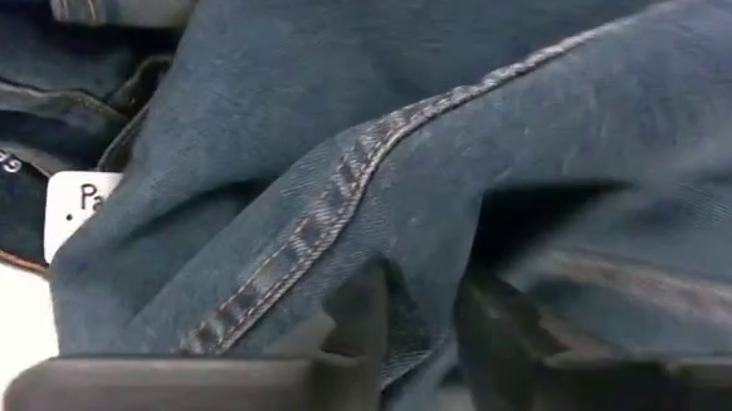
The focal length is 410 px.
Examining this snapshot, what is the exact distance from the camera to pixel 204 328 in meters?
0.10

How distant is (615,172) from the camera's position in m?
0.10

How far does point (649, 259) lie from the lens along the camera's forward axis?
0.11m

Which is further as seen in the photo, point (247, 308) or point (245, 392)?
point (247, 308)

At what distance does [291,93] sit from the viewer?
0.13 meters

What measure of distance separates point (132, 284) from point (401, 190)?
8.8 cm

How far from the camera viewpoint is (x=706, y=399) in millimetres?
35

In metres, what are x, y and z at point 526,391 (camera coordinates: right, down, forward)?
(0.025, 0.029, 0.062)

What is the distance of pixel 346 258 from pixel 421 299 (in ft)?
0.06

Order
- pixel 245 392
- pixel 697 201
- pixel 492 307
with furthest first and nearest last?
pixel 697 201 → pixel 492 307 → pixel 245 392

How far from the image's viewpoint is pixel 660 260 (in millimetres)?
108

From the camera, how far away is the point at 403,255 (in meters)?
0.09

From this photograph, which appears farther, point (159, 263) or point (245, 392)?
point (159, 263)

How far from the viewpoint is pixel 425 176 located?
8.9 cm

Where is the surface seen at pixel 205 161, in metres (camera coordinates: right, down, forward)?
(-0.048, -0.013, 0.123)

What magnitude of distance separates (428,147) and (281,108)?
5.7 cm

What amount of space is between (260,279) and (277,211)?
0.02m

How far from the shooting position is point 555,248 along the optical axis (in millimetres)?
106

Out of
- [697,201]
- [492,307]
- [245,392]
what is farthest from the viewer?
[697,201]

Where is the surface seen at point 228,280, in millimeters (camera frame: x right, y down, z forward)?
(-33, 18, 98)

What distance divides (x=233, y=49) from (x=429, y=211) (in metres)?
0.08

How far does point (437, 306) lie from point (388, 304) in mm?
11

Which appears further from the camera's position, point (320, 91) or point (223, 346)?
point (320, 91)
